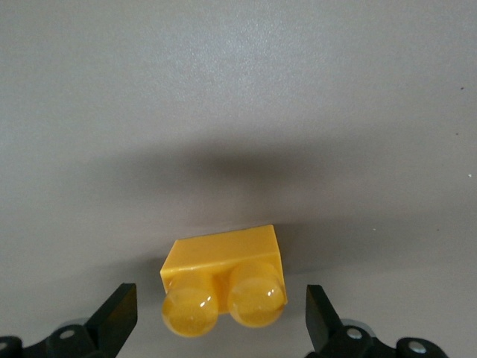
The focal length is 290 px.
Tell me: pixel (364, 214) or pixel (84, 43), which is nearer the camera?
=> pixel (84, 43)
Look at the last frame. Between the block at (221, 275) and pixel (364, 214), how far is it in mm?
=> ~96 mm
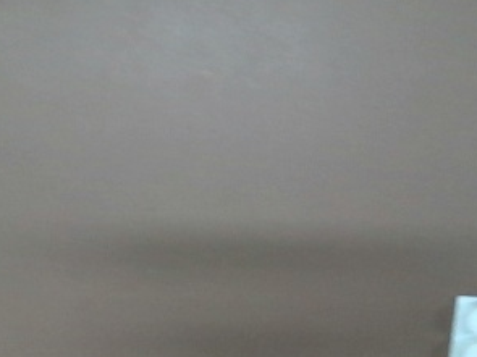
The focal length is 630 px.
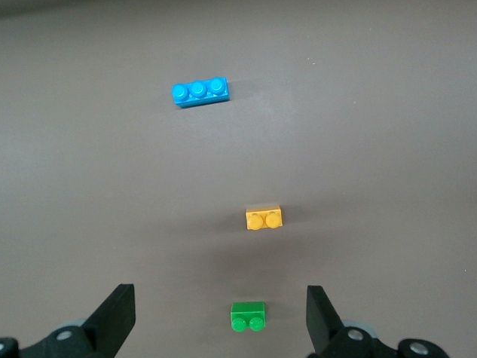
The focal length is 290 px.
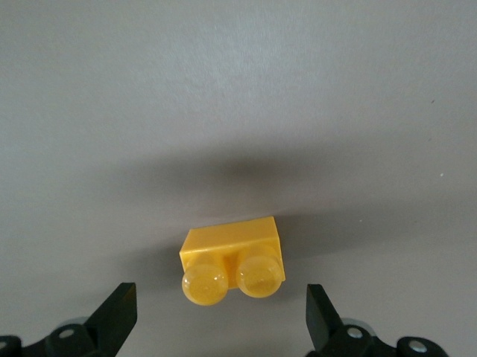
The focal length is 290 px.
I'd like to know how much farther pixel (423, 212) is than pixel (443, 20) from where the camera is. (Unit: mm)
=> ~28 mm
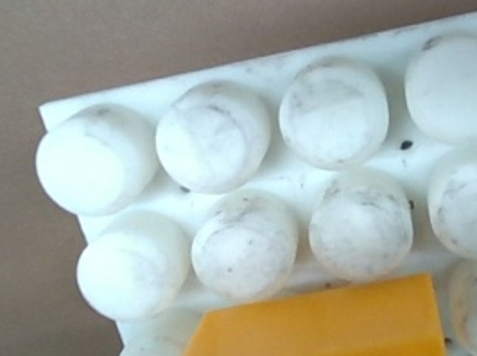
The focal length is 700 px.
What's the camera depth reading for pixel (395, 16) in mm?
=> ~180 mm
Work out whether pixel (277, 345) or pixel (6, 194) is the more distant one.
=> pixel (6, 194)
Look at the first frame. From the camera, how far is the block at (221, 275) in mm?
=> ~149 mm
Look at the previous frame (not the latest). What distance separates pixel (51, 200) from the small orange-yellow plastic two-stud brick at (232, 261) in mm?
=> ~138 mm
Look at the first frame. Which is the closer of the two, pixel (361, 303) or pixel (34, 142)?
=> pixel (34, 142)
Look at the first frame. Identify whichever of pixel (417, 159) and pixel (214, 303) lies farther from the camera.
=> pixel (417, 159)
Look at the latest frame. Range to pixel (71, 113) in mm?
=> ~198 mm
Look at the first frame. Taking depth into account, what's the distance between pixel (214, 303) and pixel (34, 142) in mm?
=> ~137 mm
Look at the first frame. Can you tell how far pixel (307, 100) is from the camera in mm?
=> ~163 mm
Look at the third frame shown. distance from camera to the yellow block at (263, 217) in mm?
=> ~515 mm
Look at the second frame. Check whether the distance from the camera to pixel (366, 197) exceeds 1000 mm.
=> no
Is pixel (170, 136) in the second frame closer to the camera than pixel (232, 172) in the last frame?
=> no
